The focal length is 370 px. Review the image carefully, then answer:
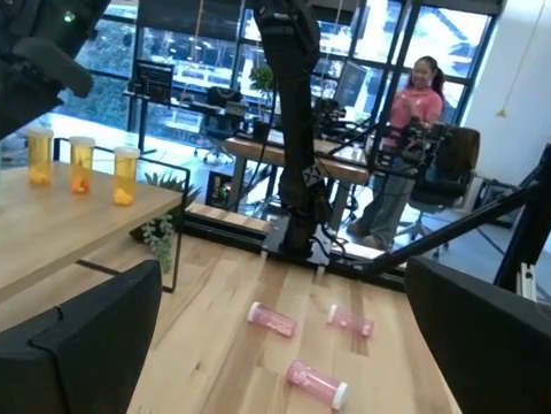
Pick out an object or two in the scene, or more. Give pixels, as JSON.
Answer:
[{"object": "person", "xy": [424, 102]}]

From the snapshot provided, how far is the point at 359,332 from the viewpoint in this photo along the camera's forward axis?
525mm

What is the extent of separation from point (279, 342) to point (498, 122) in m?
4.390

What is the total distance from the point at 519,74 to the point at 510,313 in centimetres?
472.8

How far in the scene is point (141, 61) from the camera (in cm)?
420.6

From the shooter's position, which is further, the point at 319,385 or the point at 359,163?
the point at 359,163

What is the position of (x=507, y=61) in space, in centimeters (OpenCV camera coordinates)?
(233.9, -146.7, 390.7)

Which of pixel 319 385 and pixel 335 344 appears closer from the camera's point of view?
pixel 319 385

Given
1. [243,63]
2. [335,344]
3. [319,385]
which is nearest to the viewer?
[319,385]

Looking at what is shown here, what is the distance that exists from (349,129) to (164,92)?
242.4cm

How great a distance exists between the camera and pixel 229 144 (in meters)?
2.007

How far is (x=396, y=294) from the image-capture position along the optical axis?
2.185ft

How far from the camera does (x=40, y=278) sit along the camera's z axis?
0.254 meters

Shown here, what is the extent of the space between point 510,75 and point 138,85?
395.7cm

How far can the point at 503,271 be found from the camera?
65.0cm

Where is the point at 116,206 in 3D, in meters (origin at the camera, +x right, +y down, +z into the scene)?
(-0.173, -0.001, 0.393)

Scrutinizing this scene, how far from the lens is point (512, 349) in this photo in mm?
72

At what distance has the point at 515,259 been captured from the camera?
24.91 inches
